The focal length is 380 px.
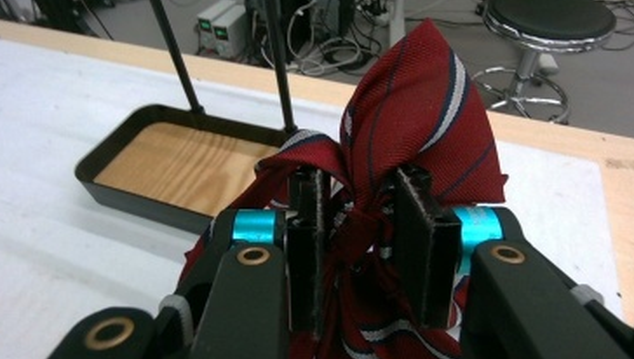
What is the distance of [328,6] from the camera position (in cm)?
159.9

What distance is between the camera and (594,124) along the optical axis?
1.329m

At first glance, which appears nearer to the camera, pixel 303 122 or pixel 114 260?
pixel 114 260

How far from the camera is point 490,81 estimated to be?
1.415 meters

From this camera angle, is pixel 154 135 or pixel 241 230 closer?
pixel 241 230

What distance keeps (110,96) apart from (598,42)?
3.499 feet

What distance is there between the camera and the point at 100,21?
1.811 m

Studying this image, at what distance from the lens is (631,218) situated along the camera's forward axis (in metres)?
0.301

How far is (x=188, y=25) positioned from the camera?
1.924m

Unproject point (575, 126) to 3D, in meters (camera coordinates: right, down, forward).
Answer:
(0.913, -0.188, 1.326)

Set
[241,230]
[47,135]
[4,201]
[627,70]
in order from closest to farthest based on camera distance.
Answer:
1. [241,230]
2. [4,201]
3. [47,135]
4. [627,70]

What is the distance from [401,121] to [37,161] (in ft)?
1.220

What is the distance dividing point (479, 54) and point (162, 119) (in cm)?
162.4

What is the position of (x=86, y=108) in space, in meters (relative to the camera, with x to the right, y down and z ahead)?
(-0.240, -0.074, 0.392)

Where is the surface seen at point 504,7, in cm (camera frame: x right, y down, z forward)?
(50.1, -45.9, 100.7)

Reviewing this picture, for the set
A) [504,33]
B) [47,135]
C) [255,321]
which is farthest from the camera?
[504,33]

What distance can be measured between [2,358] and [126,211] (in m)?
0.114

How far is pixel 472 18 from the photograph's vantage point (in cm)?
188.1

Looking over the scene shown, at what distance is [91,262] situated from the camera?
0.267 metres

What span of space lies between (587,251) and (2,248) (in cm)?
41.9

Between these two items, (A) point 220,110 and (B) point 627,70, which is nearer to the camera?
(A) point 220,110

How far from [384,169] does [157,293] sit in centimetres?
21.5

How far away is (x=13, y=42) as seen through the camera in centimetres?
49.9
